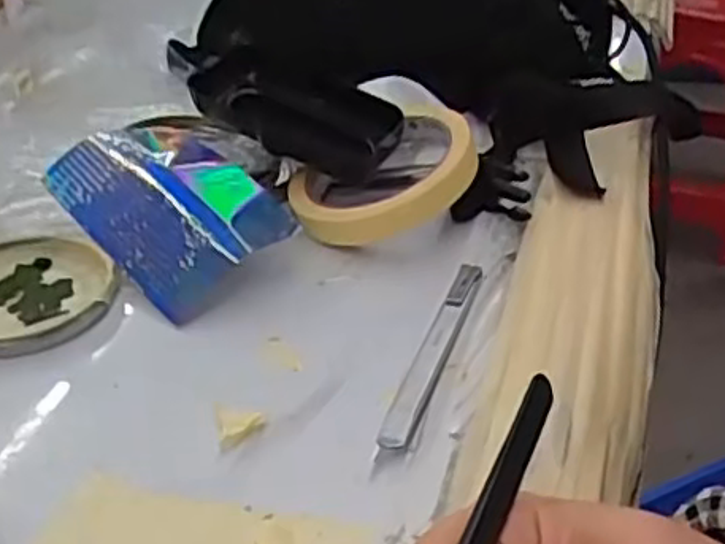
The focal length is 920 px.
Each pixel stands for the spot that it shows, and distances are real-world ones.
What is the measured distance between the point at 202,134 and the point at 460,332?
0.196 metres

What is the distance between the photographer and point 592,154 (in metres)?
0.529

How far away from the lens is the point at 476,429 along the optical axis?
0.356 m

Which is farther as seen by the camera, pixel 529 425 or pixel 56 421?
pixel 56 421

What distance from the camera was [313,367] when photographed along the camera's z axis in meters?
0.392

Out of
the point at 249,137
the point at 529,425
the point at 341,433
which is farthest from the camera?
the point at 249,137

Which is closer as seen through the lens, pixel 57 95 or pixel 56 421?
pixel 56 421

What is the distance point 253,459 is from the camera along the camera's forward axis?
1.150 ft

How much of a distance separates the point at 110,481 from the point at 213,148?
0.678ft

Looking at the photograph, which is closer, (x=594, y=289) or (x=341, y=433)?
(x=341, y=433)

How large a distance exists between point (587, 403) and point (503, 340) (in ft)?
0.173

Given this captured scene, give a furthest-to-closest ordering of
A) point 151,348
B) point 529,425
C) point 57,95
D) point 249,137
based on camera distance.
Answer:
point 57,95 > point 249,137 > point 151,348 > point 529,425

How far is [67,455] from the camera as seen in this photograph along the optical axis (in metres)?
0.354

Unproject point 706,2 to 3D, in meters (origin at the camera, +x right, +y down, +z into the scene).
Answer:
(0.653, -0.509, 1.752)

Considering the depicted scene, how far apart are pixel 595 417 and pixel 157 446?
0.559ft

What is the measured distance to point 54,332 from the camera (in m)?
0.418

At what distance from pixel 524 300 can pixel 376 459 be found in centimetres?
11.8

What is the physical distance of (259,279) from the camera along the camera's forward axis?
437 mm

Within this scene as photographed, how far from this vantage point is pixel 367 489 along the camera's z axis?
33.3cm

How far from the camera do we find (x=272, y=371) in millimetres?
388

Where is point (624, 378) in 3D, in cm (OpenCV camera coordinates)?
(11.1, 4.5, 37.9)

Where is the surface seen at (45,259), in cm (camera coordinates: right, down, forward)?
(-14.9, -0.4, 46.6)

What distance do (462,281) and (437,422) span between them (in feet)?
0.312
